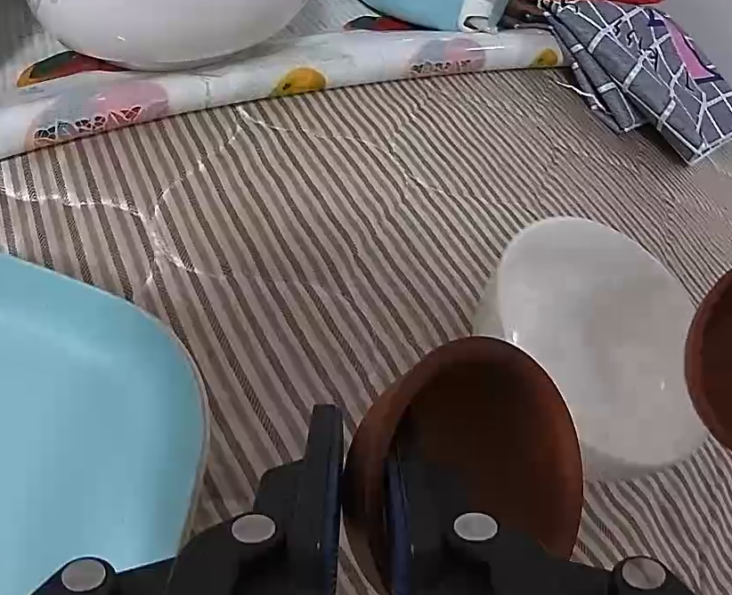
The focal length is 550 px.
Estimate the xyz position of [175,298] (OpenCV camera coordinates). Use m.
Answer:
(-0.083, 0.001, 0.229)

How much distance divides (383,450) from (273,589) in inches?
1.51

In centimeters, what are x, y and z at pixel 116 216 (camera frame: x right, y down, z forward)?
(-12.0, -3.8, 24.3)

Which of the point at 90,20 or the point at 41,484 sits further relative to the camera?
the point at 90,20

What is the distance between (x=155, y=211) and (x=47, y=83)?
0.391 feet

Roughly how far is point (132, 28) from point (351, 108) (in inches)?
5.88

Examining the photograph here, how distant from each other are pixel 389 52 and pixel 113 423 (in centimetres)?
28.8

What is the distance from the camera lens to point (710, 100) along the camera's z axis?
505 millimetres

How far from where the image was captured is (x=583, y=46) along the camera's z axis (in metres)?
0.42

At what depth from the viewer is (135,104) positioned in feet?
0.85

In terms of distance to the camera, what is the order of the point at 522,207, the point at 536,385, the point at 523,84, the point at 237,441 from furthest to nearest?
the point at 523,84 → the point at 522,207 → the point at 237,441 → the point at 536,385

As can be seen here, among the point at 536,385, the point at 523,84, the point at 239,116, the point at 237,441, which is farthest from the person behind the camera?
the point at 523,84

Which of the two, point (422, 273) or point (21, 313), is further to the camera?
point (422, 273)

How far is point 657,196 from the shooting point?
1.300ft

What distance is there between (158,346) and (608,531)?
213mm

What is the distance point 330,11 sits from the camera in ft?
1.35

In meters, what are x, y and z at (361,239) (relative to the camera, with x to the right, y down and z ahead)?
(-0.002, -0.030, 0.278)

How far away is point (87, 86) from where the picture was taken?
0.26 m

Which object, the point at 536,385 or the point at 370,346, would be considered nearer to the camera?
the point at 536,385

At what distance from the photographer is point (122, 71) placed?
28.7 centimetres

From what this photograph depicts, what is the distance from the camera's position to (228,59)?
0.31m

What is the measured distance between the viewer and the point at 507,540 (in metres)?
0.07
